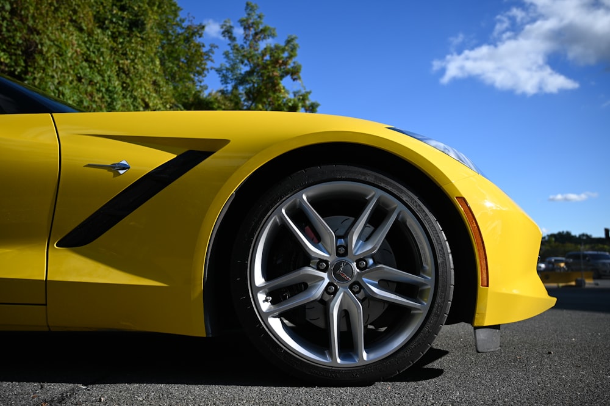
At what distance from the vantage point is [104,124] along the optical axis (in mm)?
2049

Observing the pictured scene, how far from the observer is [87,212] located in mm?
1925

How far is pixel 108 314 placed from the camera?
76.1 inches

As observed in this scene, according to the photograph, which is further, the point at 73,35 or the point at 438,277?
the point at 73,35

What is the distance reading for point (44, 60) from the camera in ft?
23.5

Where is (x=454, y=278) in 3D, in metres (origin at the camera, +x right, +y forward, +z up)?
(0.63, 2.01, -0.32)

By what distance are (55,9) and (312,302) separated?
8.08 meters

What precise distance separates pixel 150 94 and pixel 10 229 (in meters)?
9.00

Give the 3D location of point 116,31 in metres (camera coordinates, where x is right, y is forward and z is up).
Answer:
(-4.20, 10.66, 3.81)

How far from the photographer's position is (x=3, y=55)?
6.73m

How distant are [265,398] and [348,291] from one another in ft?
1.64

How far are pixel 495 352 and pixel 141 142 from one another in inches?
83.4

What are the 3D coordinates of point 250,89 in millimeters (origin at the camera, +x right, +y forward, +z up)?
(-1876, 16453, 3898)

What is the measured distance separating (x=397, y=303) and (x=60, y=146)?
152 centimetres

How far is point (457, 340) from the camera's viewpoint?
2918mm

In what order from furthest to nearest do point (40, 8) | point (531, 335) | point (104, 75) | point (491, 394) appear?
point (104, 75) → point (40, 8) → point (531, 335) → point (491, 394)

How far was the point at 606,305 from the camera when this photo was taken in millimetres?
7117

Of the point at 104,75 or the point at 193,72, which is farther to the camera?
the point at 193,72

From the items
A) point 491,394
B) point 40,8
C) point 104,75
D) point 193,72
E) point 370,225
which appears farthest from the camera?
point 193,72

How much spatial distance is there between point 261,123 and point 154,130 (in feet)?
1.51

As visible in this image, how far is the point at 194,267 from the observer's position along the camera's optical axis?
6.24ft

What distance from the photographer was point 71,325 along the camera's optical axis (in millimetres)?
1955
